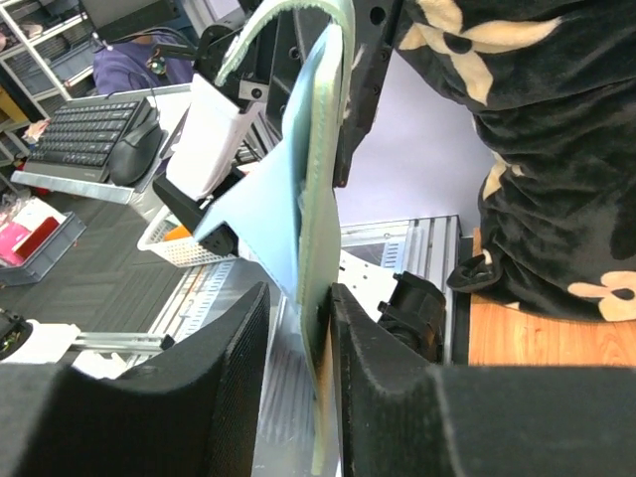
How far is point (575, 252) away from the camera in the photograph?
1.611 feet

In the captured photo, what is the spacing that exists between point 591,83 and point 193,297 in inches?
30.10

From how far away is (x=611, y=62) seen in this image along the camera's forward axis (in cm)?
35.8

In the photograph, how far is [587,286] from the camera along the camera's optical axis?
1.691 feet

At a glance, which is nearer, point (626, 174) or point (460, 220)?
point (626, 174)

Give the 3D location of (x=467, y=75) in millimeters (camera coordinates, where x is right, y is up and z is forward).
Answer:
(160, 175, 454)

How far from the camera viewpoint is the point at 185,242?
2.967 ft

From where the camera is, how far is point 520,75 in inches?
15.86

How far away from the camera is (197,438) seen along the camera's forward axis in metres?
0.061

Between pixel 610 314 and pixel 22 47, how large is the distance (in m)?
4.484

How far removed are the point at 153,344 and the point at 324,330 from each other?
74.1 centimetres

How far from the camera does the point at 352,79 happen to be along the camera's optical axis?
0.188m

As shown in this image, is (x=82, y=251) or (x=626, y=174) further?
(x=82, y=251)

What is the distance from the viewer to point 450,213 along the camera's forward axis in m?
0.797

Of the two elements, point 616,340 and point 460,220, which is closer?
point 616,340

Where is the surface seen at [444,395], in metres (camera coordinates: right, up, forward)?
(0.010, -0.012, 0.033)

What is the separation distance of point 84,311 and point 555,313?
2.664m

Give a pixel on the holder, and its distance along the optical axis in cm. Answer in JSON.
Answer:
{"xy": [318, 179], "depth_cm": 12.3}
